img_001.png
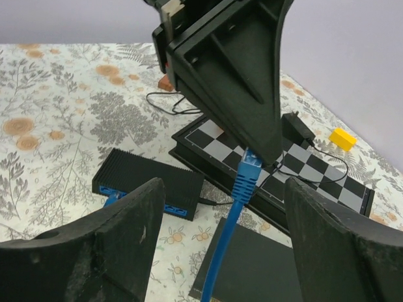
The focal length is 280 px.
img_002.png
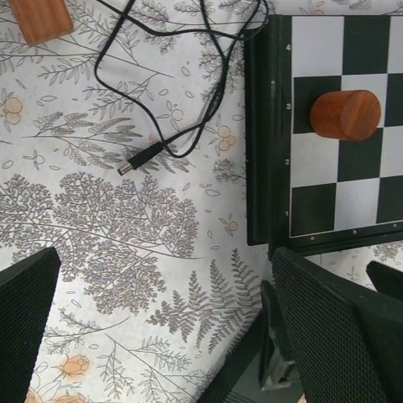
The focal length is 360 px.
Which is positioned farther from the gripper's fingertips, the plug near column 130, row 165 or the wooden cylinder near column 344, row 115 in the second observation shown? the wooden cylinder
